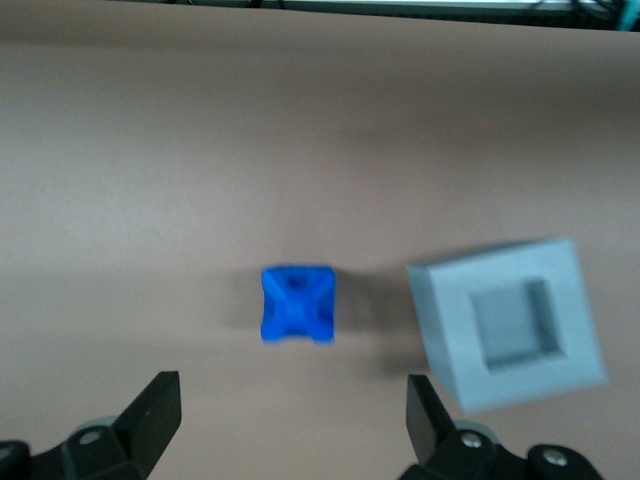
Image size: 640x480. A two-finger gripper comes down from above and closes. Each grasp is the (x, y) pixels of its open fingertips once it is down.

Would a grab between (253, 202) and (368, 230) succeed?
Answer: No

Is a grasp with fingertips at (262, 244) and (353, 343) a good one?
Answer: Yes

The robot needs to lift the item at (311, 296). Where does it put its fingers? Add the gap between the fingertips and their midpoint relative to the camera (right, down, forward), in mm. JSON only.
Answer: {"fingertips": [[251, 299], [350, 301]], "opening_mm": 65, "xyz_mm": [-16, 40, 256]}

